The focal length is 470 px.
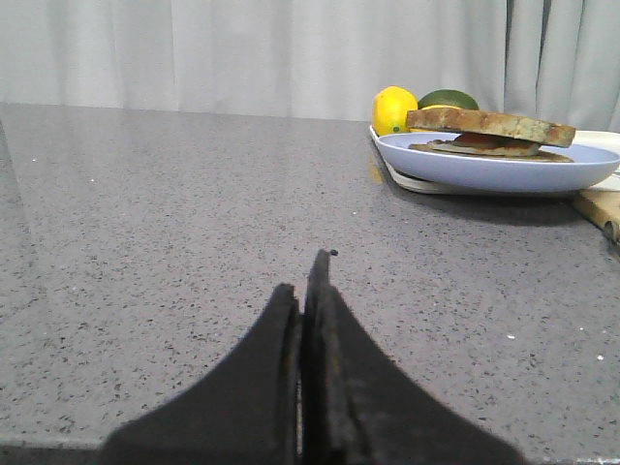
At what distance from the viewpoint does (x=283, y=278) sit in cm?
30.7

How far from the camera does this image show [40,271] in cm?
30.4

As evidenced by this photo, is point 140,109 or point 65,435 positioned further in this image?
point 140,109

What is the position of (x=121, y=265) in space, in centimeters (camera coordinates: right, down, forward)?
(-12.5, 3.6, 31.5)

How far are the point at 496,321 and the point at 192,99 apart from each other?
0.62m

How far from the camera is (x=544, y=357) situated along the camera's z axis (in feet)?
0.81

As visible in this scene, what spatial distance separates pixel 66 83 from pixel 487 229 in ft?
2.24

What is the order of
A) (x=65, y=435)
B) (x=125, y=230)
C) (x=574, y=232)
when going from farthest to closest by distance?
(x=574, y=232) → (x=125, y=230) → (x=65, y=435)

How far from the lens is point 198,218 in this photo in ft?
1.29

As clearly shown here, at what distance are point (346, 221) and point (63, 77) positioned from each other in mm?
593

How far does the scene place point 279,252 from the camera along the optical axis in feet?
1.12

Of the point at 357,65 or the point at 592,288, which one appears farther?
the point at 357,65

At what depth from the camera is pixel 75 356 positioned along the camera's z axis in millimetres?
233

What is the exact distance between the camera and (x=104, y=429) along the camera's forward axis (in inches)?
7.58

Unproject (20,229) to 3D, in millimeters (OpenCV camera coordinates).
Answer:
(-218, 14, 359)

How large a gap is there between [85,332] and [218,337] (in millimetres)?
69

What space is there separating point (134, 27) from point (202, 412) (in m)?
0.77

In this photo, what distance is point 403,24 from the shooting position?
28.39 inches

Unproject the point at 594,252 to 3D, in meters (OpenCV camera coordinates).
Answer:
(0.215, 0.031, 0.363)

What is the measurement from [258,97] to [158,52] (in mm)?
164

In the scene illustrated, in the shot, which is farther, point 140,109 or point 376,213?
point 140,109

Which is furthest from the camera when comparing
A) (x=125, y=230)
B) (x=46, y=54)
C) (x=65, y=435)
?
(x=46, y=54)

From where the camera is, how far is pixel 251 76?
0.75 metres
